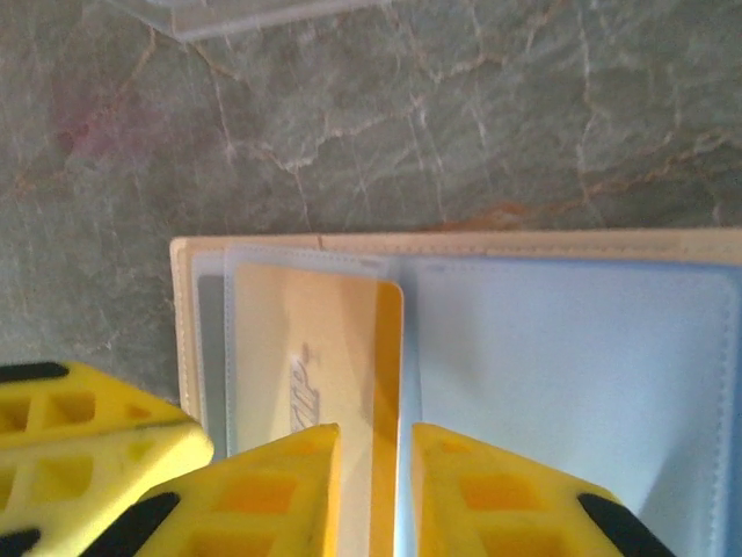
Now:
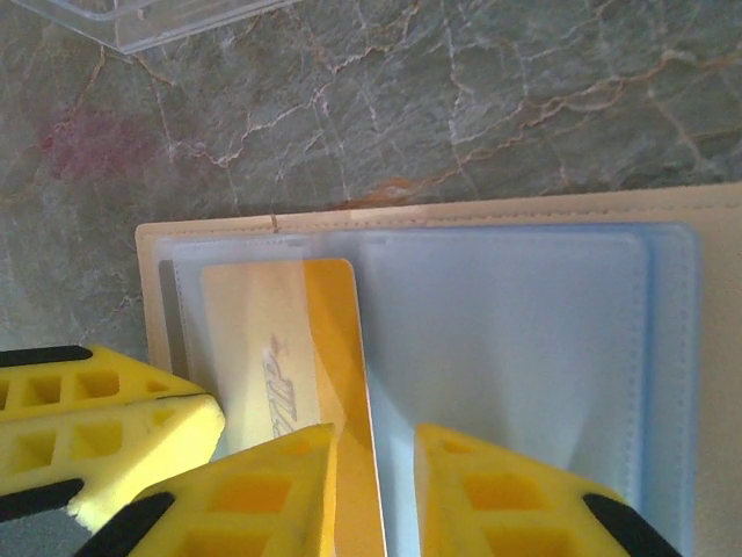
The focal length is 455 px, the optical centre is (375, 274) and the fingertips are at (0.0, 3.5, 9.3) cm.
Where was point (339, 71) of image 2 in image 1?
[443, 80]
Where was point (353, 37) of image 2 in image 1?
[463, 44]
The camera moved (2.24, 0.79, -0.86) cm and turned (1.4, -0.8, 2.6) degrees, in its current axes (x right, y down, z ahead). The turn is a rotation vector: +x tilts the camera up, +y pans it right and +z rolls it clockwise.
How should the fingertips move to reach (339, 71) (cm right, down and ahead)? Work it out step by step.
Same point in image 1: (443, 80)
Lens distortion: small
Without the rotation = (443, 80) rotated by (-1.4, 0.8, -2.6) degrees = (440, 90)
Disparity in x = 440 - 339 = 101 px
Pixels from centre = 440 - 375 = 65 px
Depth = (focal length × move right - pixels from centre × move ahead) / disparity = (455 × 2.24 - 65 × (-0.86)) / 101 = (1019.2 - (-55.9)) / 101 = 1075.1 / 101 = 10.6 cm
Right of the camera = (x - centre x) × depth / focal length = (339 - 375) × 10.6 / 455 = -0.8 cm
Down from the camera = (y - centre y) × depth / focal length = (71 - 274) × 10.6 / 455 = -4.7 cm
Offset = (right, down, depth) - fingertips = (-0.8, -4.7, 10.6) - (0.0, 3.5, 9.3) = (-0.8, -8.2, 1.3) cm
If I closed now, would that point be between the fingertips? no
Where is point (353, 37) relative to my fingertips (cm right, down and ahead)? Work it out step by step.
Same point in image 1: (463, 44)
Lens distortion: small
Without the rotation = (463, 44) rotated by (-1.4, 0.8, -2.6) degrees = (458, 53)
Disparity in x = 458 - 353 = 105 px
Pixels from centre = 458 - 375 = 83 px
Depth = (focal length × move right - pixels from centre × move ahead) / disparity = (455 × 2.24 - 83 × (-0.86)) / 105 = (1019.2 - (-71.38)) / 105 = 1090.58 / 105 = 10.4 cm
Right of the camera = (x - centre x) × depth / focal length = (353 - 375) × 10.4 / 455 = -0.5 cm
Down from the camera = (y - centre y) × depth / focal length = (37 - 274) × 10.4 / 455 = -5.4 cm
Offset = (right, down, depth) - fingertips = (-0.5, -5.4, 10.4) - (0.0, 3.5, 9.3) = (-0.5, -8.9, 1.1) cm
If I closed now, would that point be between the fingertips? no
